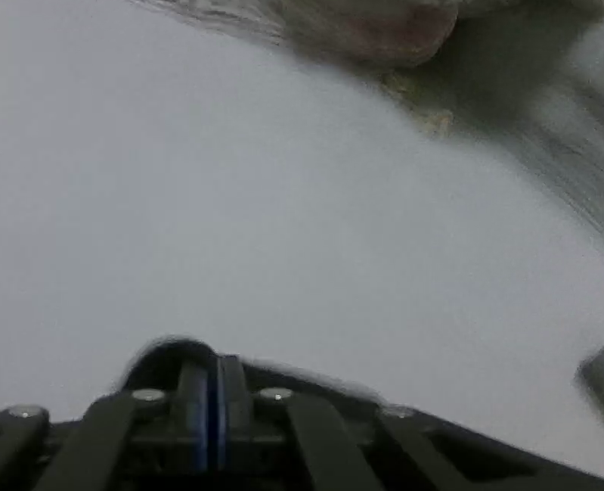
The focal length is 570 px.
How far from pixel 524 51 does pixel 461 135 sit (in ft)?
0.560

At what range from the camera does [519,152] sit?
707mm

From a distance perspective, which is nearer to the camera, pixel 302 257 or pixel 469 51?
pixel 302 257

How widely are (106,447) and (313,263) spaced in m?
0.199

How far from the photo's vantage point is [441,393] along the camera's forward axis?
0.240 meters

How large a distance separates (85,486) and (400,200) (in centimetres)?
35.6

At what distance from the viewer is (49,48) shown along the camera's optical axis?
0.329 m

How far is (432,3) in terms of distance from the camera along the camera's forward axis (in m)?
0.635

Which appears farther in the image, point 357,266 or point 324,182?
point 324,182

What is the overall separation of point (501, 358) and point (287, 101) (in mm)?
283

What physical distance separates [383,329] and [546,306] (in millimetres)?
189

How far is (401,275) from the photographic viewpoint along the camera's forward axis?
31.0cm

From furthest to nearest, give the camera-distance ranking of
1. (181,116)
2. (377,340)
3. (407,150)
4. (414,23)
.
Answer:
(414,23), (407,150), (181,116), (377,340)

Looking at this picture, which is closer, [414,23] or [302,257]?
[302,257]

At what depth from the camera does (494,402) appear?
256 millimetres

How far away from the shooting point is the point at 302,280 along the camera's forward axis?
0.257 metres

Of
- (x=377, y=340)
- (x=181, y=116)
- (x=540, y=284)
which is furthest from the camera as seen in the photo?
(x=540, y=284)

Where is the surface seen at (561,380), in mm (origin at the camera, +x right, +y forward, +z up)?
(158, 310, -80)

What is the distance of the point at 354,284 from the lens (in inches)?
10.92

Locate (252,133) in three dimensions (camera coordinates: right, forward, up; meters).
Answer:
(-0.032, 0.372, 0.074)

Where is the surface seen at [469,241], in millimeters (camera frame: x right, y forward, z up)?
(124, 408, 2)

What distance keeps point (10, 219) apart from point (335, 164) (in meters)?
0.253

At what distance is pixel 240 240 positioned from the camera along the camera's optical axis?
25.6 centimetres
